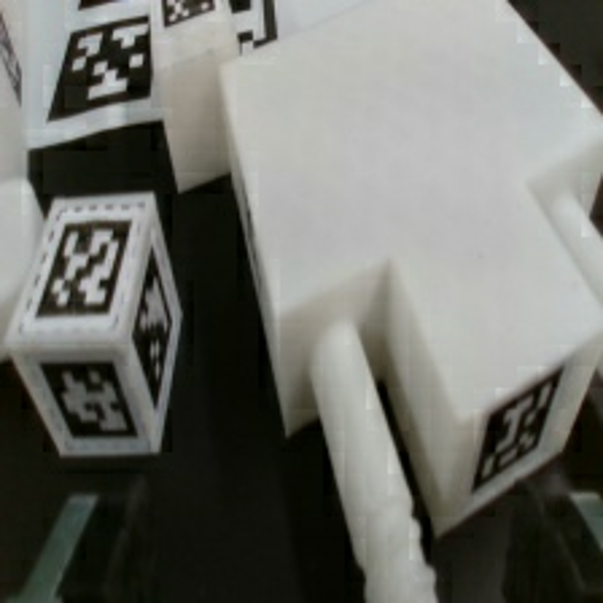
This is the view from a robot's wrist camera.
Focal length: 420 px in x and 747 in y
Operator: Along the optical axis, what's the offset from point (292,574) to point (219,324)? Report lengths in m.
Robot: 0.034
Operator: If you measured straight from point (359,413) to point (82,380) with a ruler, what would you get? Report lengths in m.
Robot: 0.072
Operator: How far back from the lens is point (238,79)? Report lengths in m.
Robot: 0.141
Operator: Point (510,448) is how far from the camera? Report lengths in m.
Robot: 0.102
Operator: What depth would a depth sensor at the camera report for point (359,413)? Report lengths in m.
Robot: 0.099
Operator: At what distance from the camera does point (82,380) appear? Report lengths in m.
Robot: 0.111
